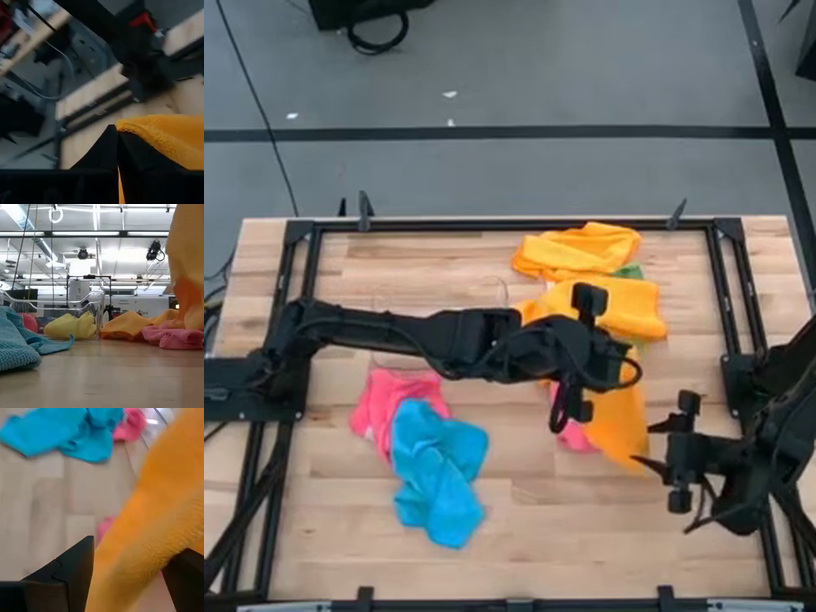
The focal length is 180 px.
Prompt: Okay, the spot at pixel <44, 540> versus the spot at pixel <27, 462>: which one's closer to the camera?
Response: the spot at pixel <44, 540>

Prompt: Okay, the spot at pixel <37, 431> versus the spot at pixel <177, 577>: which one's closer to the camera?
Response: the spot at pixel <177, 577>

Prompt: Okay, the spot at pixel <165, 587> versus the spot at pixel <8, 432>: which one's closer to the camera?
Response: the spot at pixel <165, 587>

